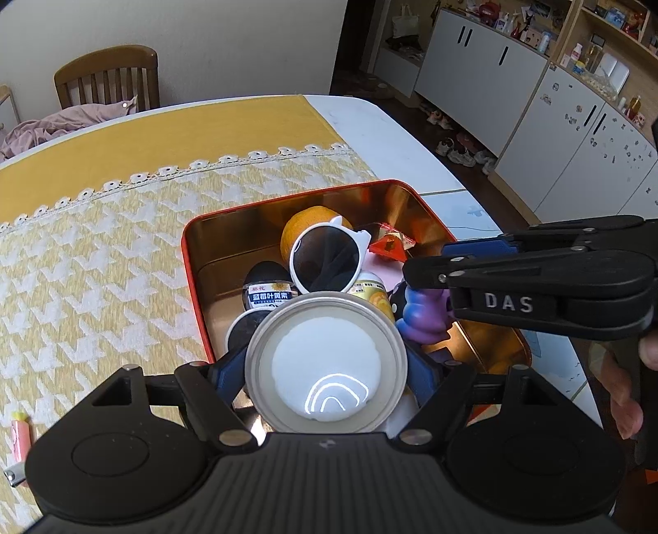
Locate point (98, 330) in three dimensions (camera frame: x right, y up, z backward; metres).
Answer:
(-0.180, -0.044, -0.191)

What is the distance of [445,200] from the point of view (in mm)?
357

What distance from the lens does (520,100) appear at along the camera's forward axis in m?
1.39

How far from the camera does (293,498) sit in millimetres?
43

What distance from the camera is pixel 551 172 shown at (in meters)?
1.39

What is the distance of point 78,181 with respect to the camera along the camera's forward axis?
0.899 ft

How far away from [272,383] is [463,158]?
2147mm

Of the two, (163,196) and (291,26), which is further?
(291,26)

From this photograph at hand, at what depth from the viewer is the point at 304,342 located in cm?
13.7

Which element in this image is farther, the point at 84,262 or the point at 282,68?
the point at 282,68

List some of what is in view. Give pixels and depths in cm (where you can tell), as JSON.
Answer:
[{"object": "red tin", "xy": [193, 263]}, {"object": "round metal lid", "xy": [326, 363], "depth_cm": 13.3}]

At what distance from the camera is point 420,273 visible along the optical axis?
17.5 cm

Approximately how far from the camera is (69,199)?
0.26 meters

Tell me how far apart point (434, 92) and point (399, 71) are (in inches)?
19.29

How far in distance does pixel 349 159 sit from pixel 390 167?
0.05 m

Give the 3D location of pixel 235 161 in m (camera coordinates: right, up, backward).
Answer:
(-0.104, 0.128, -0.324)

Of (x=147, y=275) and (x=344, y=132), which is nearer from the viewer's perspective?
(x=147, y=275)

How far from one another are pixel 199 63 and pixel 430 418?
47.55 inches
